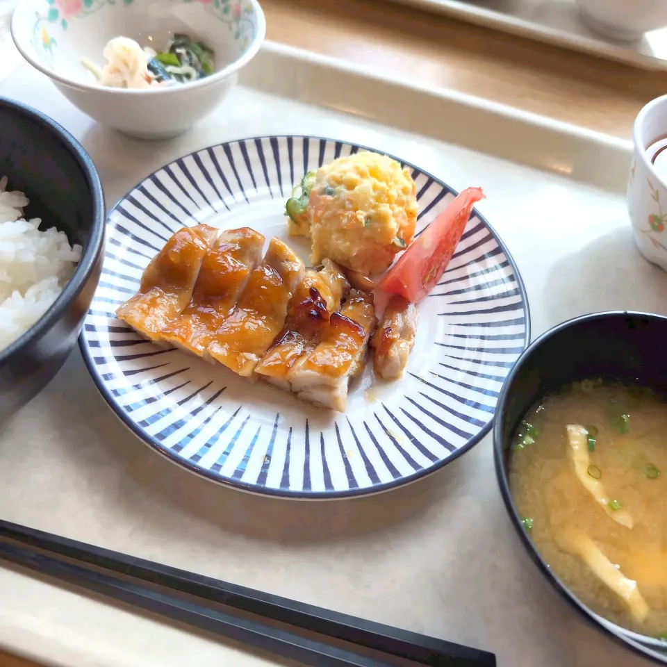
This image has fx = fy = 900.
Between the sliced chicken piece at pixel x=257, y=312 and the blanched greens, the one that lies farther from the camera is the blanched greens.
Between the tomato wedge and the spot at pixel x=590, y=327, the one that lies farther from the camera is the tomato wedge.
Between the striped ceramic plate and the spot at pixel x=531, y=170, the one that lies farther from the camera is the spot at pixel x=531, y=170.
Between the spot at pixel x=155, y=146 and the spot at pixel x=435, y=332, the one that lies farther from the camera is the spot at pixel x=155, y=146.
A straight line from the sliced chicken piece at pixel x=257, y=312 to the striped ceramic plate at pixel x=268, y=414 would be 2.1 in long.
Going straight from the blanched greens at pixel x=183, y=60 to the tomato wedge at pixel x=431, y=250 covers 7.7 in.
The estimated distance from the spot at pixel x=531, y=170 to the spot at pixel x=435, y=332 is 5.8 in.
